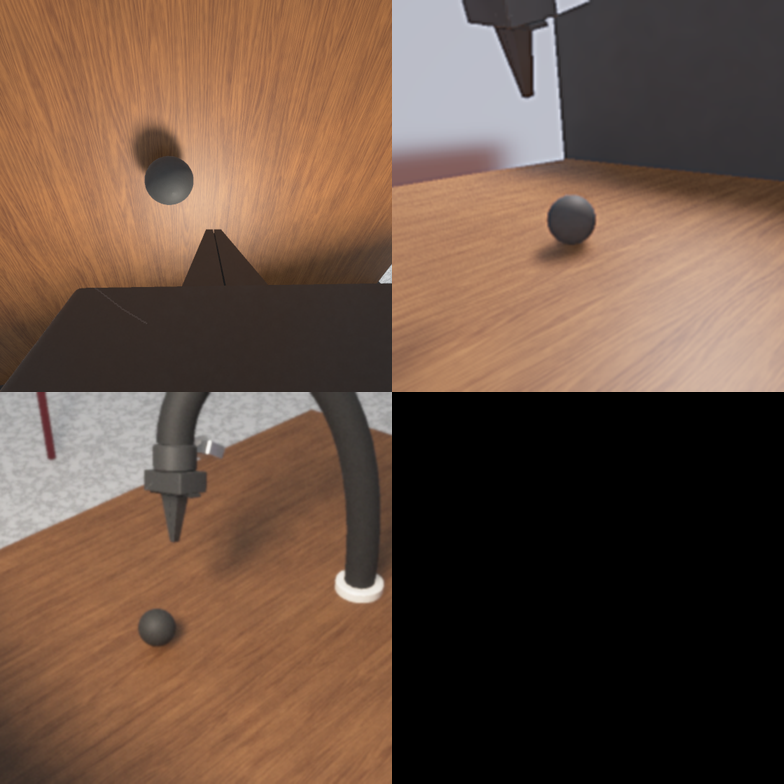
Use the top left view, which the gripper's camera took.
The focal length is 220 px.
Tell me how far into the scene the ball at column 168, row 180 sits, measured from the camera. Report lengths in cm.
About 26.4 centimeters.

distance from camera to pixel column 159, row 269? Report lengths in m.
About 0.441 meters.

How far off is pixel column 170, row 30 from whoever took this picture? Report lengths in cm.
About 23.6 centimeters.

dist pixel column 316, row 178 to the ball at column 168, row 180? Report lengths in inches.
About 11.9 inches.

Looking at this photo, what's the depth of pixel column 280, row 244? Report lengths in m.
About 0.498 meters.

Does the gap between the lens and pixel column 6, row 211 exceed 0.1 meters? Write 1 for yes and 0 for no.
1

